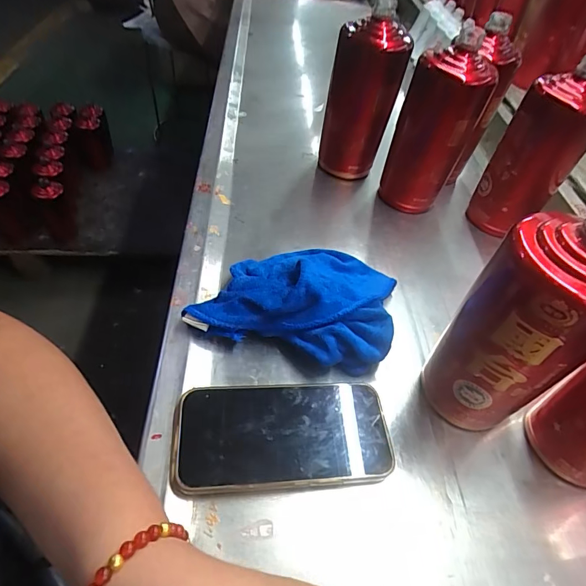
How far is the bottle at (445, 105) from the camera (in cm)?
50.1
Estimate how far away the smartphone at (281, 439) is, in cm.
31.3
